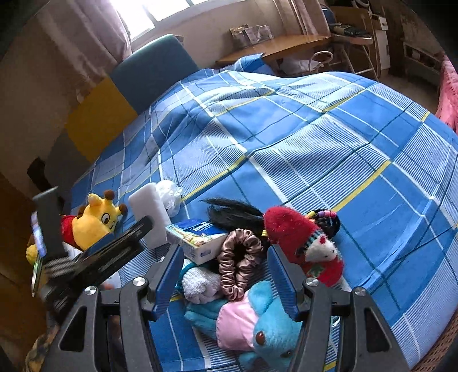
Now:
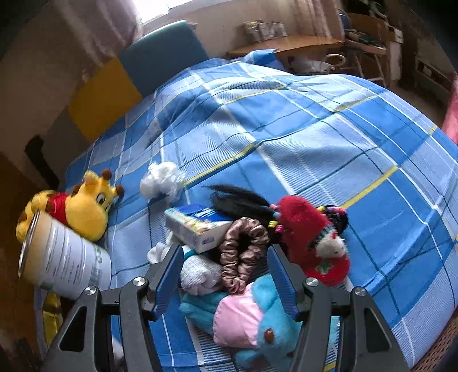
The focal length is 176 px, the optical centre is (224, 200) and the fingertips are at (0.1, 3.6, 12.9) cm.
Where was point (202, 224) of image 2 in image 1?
[199, 238]
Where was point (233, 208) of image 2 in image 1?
[227, 220]
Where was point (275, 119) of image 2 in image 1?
[265, 127]
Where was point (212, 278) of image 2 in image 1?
[212, 287]
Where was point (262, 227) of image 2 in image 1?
[255, 237]
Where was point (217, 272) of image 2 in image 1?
[216, 281]
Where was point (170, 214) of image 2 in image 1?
[170, 230]
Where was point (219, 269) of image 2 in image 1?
[218, 278]
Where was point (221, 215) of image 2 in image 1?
[216, 228]
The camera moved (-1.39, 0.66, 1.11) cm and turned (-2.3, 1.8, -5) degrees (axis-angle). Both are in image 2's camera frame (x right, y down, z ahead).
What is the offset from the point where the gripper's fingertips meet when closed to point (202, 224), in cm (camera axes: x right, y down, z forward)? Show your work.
In image 1: (199, 238)
Lens distortion: too large to triangulate
Depth by eye ≈ 17.4 cm
Right of the camera = (x − centre x) × depth ÷ focal length = (202 − 224) × 17.4 ÷ 176 = -2.2 cm
Down from the camera = (y − centre y) × depth ÷ focal length = (224 − 200) × 17.4 ÷ 176 = 2.4 cm
Offset = (right, down, depth) − fingertips = (-2.2, 2.4, 17.4) − (0.1, 3.6, 12.9) = (-2.3, -1.2, 4.5) cm
Is that point where the fingertips would close? no
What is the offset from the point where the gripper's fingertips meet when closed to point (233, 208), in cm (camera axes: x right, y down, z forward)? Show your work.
In image 1: (227, 220)
Lens distortion: small
Without the rotation = (227, 220) rotated by (2.3, -1.8, 5) degrees = (220, 213)
Disparity in x = 220 − 233 = -13 px
Pixels from centre = 220 − 224 = -4 px
Depth = (focal length × move right − pixels from centre × move ahead) ÷ disparity = (176 × (-1.39) − (-4) × 1.11) ÷ (-13) = (-244.64 − (-4.44)) ÷ (-13) = -240.2 ÷ (-13) = 18.5 cm
Right of the camera = (x − centre x) × depth ÷ focal length = (233 − 224) × 18.5 ÷ 176 = 0.9 cm
Down from the camera = (y − centre y) × depth ÷ focal length = (208 − 200) × 18.5 ÷ 176 = 0.8 cm
Offset = (right, down, depth) − fingertips = (0.9, 0.8, 18.5) − (0.1, 3.6, 12.9) = (0.8, -2.8, 5.6) cm
Is that point where the fingertips would close? no
